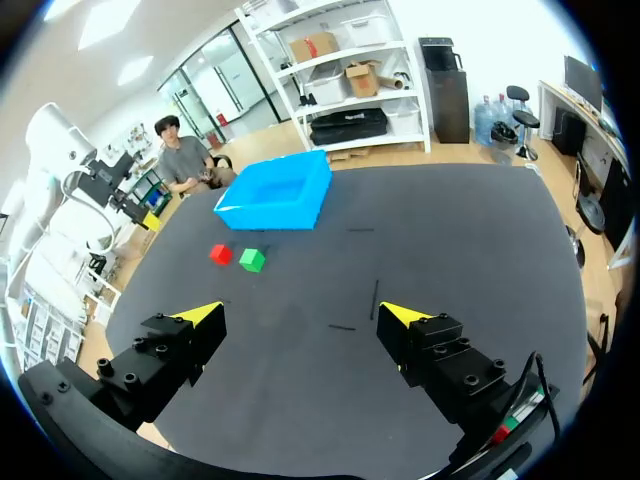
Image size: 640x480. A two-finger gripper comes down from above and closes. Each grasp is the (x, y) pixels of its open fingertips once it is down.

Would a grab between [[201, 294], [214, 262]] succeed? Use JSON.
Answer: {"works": false, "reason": "finger_hits_object"}

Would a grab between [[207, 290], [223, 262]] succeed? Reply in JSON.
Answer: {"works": false, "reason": "finger_hits_object"}

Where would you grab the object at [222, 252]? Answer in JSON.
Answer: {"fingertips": [[217, 273], [228, 242]]}

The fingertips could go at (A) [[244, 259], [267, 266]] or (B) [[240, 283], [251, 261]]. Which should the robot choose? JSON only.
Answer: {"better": "A", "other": "finger_hits_object"}

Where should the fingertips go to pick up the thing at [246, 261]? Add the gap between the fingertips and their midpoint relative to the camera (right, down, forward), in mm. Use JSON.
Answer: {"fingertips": [[240, 271], [271, 256]], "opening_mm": 70, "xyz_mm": [-98, 56, 377]}

